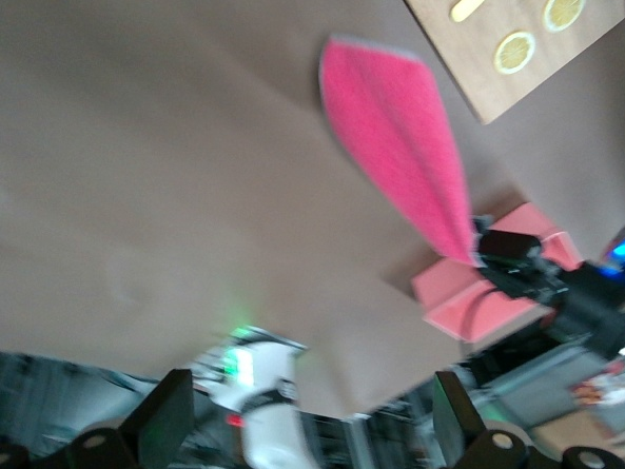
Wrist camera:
What horizontal-and-vertical displacement aligns the gripper with the cloth near (394, 140)? No need to be exact.
Right 8 cm, up 14 cm

Determine the axial distance between the fingertips and the cloth near (394, 140). No need to be exact.
40 cm

